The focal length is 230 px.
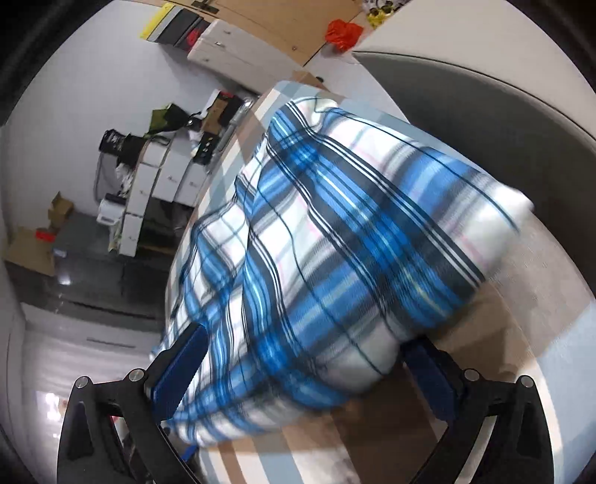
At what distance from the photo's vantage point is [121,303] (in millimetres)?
1726

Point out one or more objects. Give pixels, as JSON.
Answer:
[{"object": "garment", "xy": [317, 253]}, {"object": "checked cloth", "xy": [348, 248]}]

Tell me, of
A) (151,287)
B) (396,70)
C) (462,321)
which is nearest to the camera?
(462,321)

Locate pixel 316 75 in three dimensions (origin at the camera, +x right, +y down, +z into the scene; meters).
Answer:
(0.077, -1.111, 1.088)

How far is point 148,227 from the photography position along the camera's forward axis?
155.6 cm

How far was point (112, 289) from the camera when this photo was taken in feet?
5.100

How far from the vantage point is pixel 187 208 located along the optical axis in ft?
4.889

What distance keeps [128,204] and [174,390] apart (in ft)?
5.104

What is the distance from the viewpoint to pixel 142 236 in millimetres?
1483

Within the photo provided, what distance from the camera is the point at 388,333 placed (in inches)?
3.65

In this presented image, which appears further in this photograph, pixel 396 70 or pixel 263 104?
pixel 263 104

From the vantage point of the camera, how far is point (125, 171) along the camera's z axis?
106.0 cm

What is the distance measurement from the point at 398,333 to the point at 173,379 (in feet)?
0.314

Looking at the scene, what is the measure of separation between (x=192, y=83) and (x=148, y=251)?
4.403 feet

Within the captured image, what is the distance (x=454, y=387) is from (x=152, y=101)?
1779mm

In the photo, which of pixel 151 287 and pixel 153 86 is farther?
pixel 151 287

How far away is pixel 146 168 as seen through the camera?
104.2 cm

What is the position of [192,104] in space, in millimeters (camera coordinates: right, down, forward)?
(-743, -1014, 1157)
